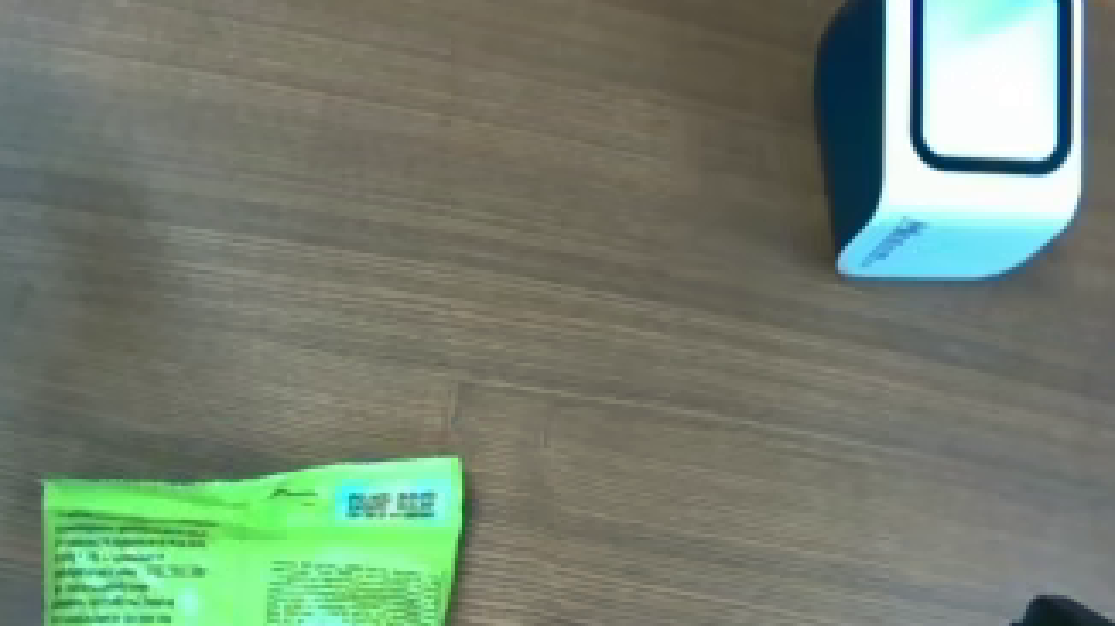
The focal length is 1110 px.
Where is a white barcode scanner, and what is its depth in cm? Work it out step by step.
Pixel: (949, 56)
Endpoints: (826, 34), (1083, 107)
Span in pixels = √((1083 − 826)² + (107 − 34)²) = 267 px
Real span ≈ 10.4 cm
Depth = focal length × real span / span in pixels = 1110 × 10.4 / 267 = 43.2 cm
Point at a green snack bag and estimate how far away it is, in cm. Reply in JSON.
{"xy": [251, 593], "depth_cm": 36.3}
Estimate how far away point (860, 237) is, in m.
0.449
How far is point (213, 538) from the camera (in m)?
0.367
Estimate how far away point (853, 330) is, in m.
0.468
